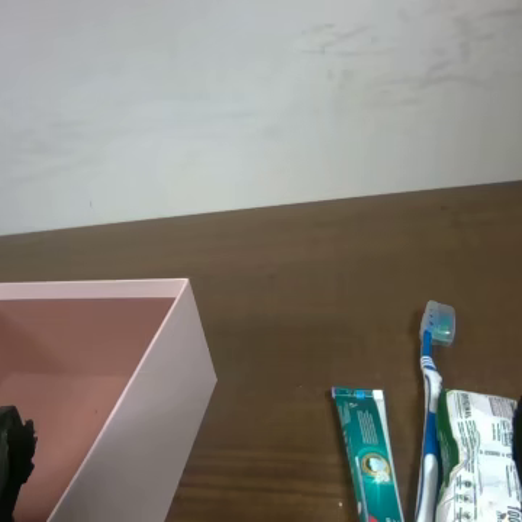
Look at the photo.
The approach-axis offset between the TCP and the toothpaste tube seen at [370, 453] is 0.120 meters.
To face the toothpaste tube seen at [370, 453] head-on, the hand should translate 0.065 meters right and 0.134 meters down.
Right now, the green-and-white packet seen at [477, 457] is 0.190 meters from the gripper tips.
